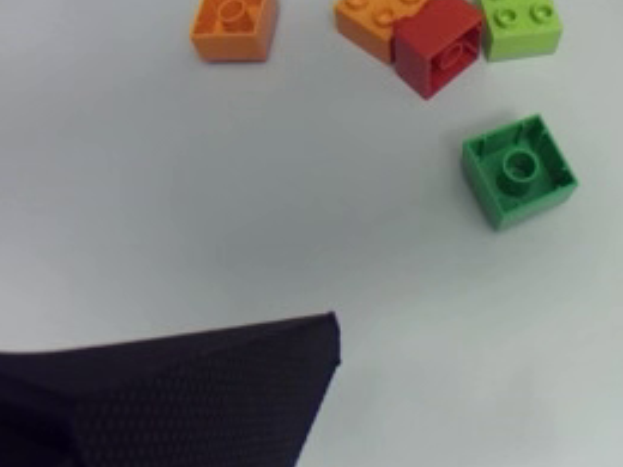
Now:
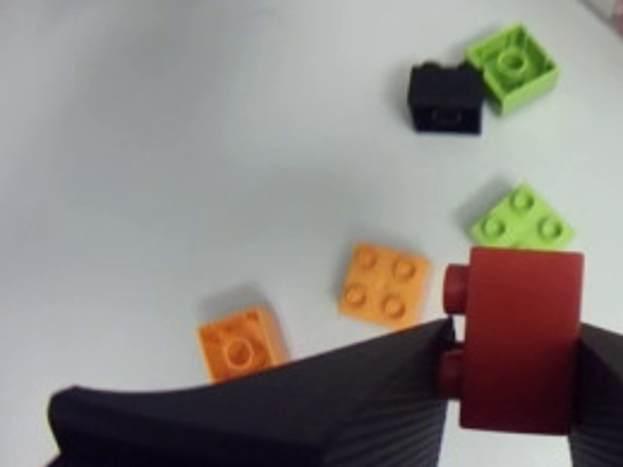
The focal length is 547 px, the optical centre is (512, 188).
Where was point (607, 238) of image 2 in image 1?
[596, 64]
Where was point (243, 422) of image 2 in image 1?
on the gripper
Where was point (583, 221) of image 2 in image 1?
[579, 42]
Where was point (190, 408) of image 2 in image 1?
on the gripper
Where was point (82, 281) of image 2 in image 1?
out of view
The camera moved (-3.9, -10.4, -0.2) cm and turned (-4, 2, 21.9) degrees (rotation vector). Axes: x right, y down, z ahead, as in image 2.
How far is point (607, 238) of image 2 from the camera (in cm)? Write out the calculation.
Match in image 1: (596, 64)
Lens distortion: small
Without the rotation = (596, 64) rotated by (4, -2, -21.9) degrees = (518, 5)
Shift in y = 5 - 238 = -233 px
Pixels from centre = 5 - 188 = -183 px
Depth = (focal length × move down - pixels from centre × move ahead) / shift = (547 × (-10.4) - (-183) × (-0.2)) / (-233) = (-5688.8 - 36.6) / (-233) = -5725.4 / (-233) = 24.6 cm
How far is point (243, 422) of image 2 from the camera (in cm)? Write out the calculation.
Match in image 1: it moves with the camera, so can't triangulate
Depth by eye ≈ 4.1 cm
